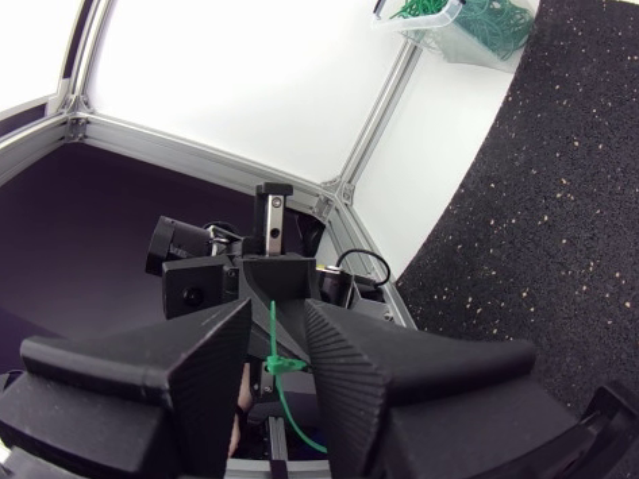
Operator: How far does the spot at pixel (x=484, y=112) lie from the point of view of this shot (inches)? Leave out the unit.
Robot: 16.8
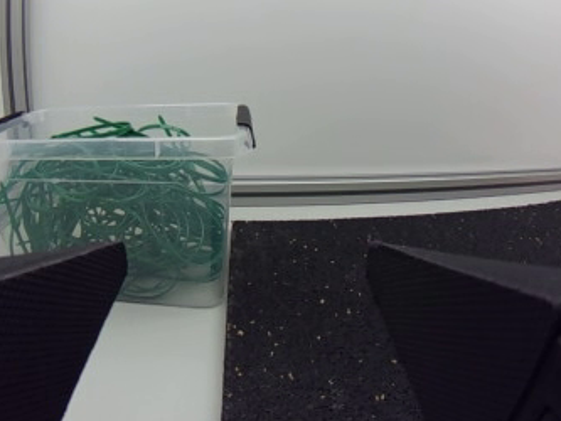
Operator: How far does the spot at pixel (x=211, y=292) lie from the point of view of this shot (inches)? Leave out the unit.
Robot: 14.3
